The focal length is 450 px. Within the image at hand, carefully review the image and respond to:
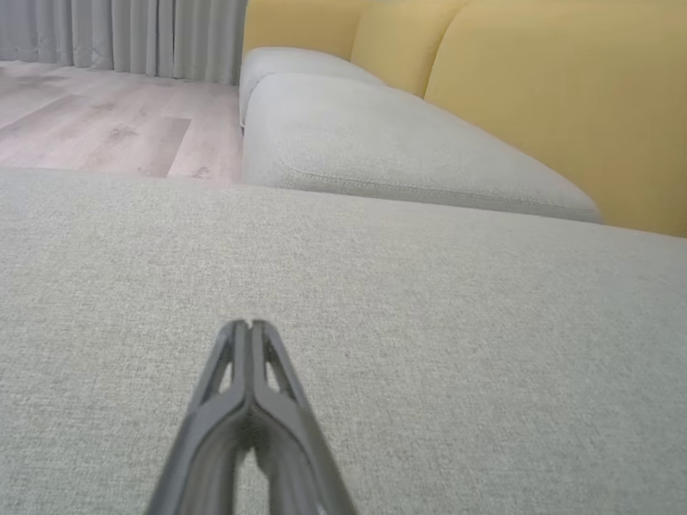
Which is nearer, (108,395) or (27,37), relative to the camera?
(108,395)

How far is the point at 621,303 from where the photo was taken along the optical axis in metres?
0.35

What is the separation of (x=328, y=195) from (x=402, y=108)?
29.10 inches

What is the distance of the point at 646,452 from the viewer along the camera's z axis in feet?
0.75

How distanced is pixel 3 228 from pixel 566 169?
978mm

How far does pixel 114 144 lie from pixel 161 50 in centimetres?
197.1

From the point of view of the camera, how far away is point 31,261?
24.5 cm

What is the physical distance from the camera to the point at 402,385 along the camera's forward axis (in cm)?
22.4

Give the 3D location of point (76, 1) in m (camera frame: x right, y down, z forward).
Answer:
(-1.857, -1.830, 2.960)

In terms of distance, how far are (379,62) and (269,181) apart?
1.65m

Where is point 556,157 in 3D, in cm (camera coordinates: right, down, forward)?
(41.8, -19.7, 101.8)

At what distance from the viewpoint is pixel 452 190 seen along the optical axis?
2.355ft

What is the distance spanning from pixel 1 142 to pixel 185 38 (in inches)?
84.77

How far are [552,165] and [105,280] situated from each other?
0.97 m

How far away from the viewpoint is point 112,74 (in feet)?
10.05

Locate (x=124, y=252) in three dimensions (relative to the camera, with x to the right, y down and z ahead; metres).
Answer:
(-0.142, -0.005, 0.274)

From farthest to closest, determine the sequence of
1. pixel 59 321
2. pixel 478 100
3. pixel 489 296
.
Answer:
pixel 478 100
pixel 489 296
pixel 59 321

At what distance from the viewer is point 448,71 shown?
1.54 meters

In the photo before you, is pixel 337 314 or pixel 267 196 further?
pixel 267 196

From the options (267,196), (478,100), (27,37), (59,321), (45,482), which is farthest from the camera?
(27,37)

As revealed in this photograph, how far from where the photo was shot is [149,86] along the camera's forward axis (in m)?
2.85

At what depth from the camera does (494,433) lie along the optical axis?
21.4 centimetres

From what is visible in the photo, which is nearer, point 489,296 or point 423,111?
point 489,296
